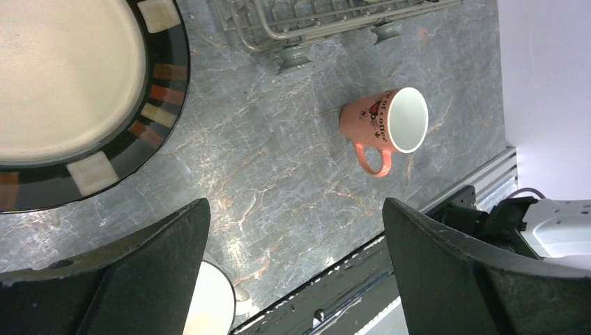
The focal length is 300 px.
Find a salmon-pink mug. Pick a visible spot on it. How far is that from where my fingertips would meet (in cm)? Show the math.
Where the fingertips would meet: pixel (296, 206), depth: about 14.9 cm
Salmon-pink mug: pixel (385, 120), depth: about 30.5 cm
Forward = object depth - fingertip depth = 30.5 - 14.9 = 15.6 cm
Right of the fingertips: about 8.8 cm
Down from the fingertips: about -6.7 cm
Distance = sqrt(forward^2 + right^2 + down^2) = sqrt(15.6^2 + 8.8^2 + (-6.7)^2) = 19.1 cm
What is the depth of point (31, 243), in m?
0.22
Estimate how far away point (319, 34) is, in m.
0.24
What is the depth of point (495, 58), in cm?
60.0
